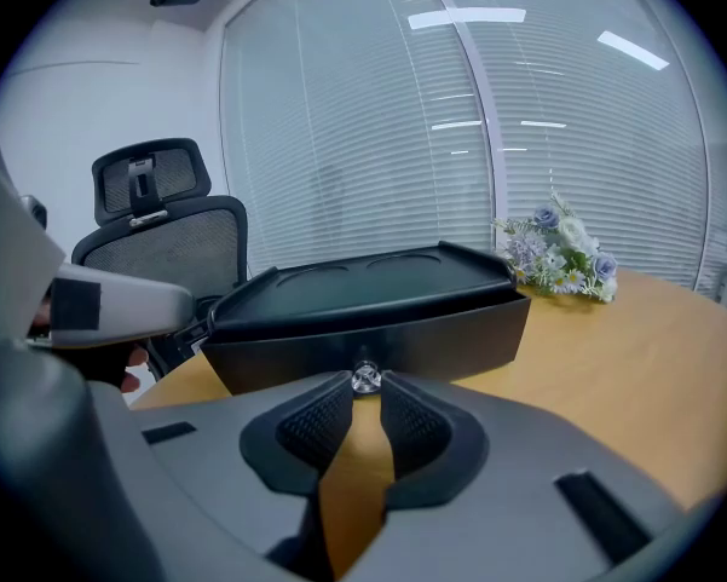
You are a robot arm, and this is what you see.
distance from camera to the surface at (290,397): 6.8 cm
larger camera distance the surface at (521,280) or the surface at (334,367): The surface at (521,280)
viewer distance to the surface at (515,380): 10.7 cm
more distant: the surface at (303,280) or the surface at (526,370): The surface at (303,280)
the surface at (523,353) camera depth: 12.8 cm
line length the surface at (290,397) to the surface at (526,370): 16.7 cm
